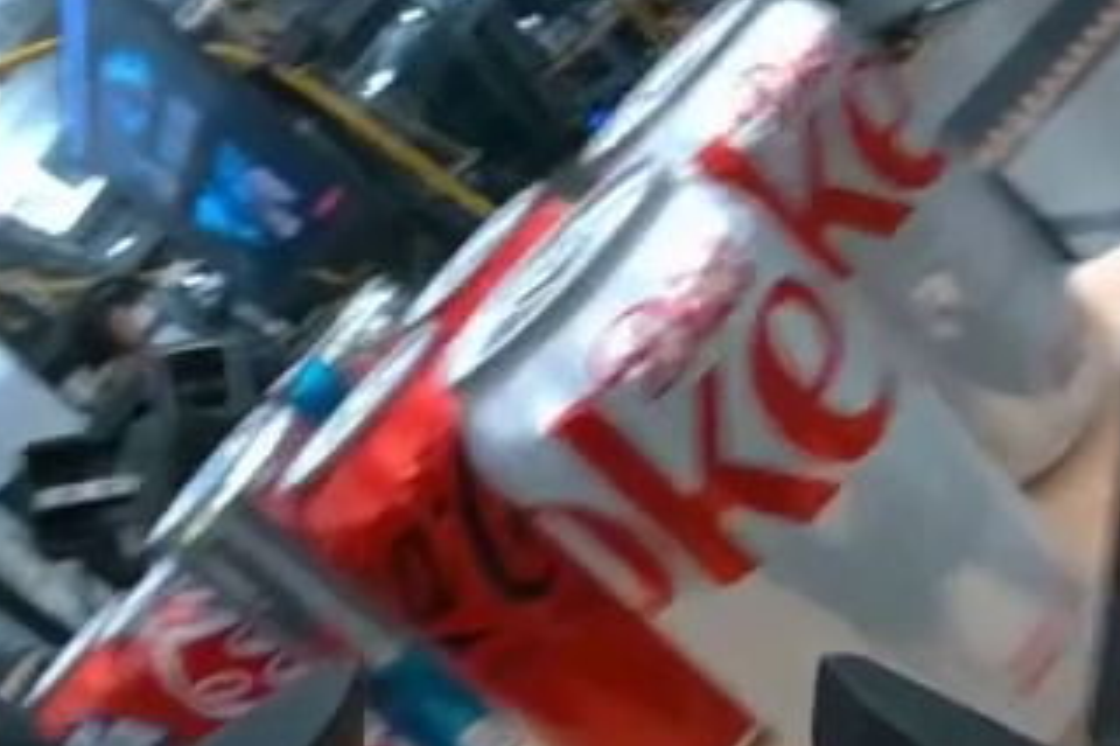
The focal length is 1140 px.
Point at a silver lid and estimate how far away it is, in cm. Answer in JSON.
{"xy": [376, 390], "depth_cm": 26.3}
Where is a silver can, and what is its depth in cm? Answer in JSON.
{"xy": [764, 106], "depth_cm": 23.0}
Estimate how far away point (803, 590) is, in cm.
18.9
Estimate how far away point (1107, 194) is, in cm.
244.5
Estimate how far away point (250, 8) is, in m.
4.092
